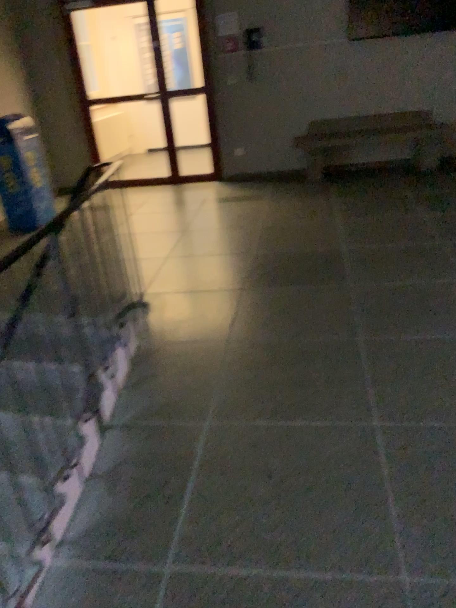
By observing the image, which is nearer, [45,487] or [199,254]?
[45,487]

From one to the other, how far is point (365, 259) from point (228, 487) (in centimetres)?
224

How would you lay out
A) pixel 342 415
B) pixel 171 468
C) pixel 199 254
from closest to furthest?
1. pixel 171 468
2. pixel 342 415
3. pixel 199 254

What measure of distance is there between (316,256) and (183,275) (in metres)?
0.98

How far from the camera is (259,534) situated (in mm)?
1615

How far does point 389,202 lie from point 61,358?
10.8 feet

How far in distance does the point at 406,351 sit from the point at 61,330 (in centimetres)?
210

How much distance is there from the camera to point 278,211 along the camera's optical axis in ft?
16.2

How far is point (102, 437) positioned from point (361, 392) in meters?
1.13

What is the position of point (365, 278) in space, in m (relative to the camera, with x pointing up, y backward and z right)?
(0.13, -3.31, 0.90)

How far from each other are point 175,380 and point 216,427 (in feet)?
1.44

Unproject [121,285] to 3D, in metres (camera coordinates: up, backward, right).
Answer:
(0.08, -3.14, -0.65)

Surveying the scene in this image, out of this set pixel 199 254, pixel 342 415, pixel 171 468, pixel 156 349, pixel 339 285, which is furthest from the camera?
pixel 199 254

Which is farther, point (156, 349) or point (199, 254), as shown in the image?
point (199, 254)

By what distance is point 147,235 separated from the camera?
15.3ft

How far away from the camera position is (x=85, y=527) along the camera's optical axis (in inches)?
67.9

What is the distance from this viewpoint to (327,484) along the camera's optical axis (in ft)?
5.81

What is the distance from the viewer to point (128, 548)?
5.31ft

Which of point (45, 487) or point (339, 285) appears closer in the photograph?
point (45, 487)

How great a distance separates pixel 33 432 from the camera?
9.55 ft

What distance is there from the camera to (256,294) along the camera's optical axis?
10.7ft

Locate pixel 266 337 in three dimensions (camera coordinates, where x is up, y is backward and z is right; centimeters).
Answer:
(-22, -275, 21)

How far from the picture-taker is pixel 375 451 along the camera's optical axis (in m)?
1.89
